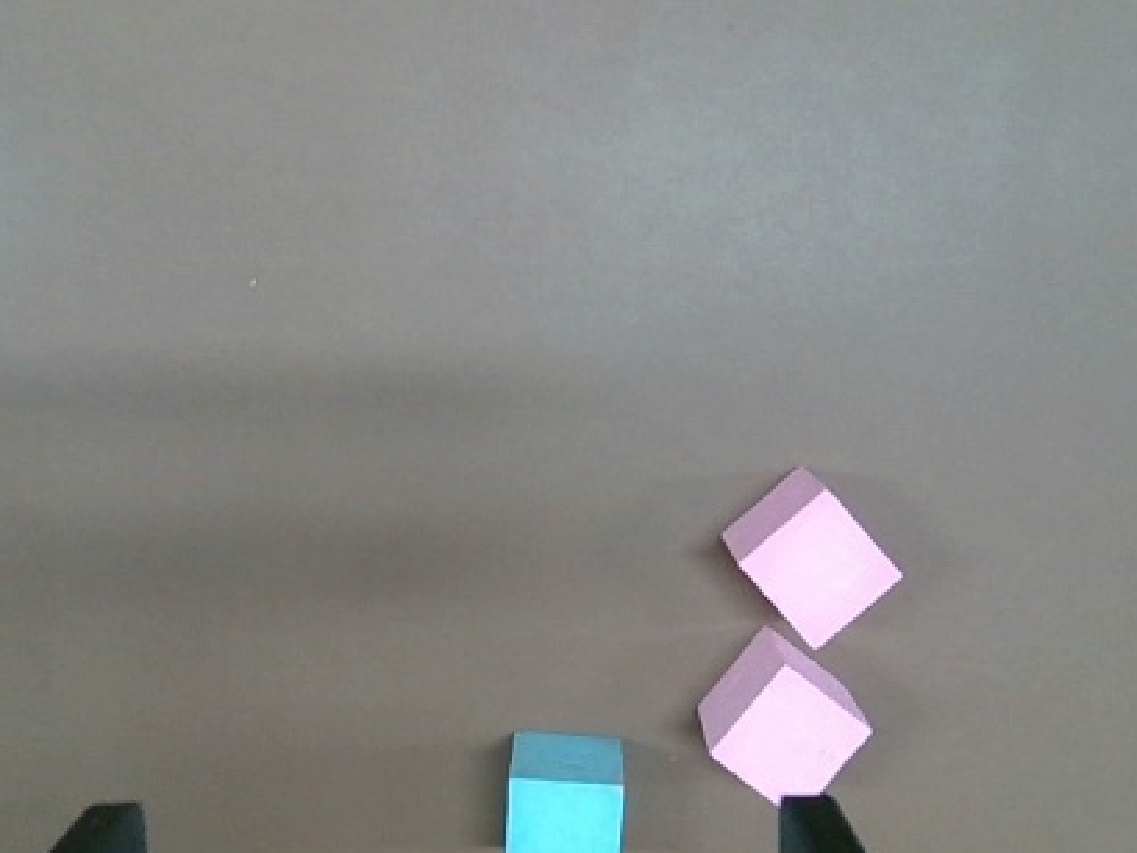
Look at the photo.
If this image had been mistakenly mirrored left-to-right, on which side of the pink block located at 799,543 would the blue block located at 565,784 appear, left or right?
1. left
2. right
2

If the pink block located at 799,543 and the blue block located at 565,784 got mixed up and traded places, where would the blue block located at 565,784 sit relative to the pink block located at 799,543 afterward, right or left?
1. right
2. left
1

